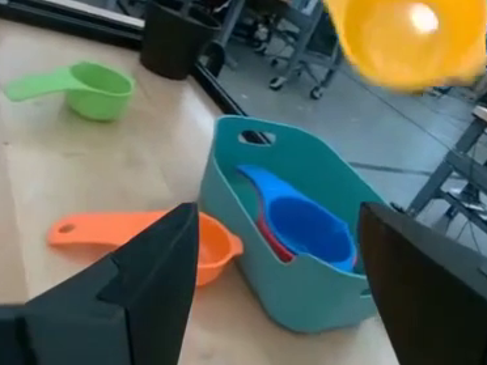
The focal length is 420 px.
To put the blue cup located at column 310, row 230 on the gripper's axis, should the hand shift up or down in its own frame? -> down
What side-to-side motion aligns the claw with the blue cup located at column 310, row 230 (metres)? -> 0.056 meters right
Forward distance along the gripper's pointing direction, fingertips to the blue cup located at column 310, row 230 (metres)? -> 0.233 meters
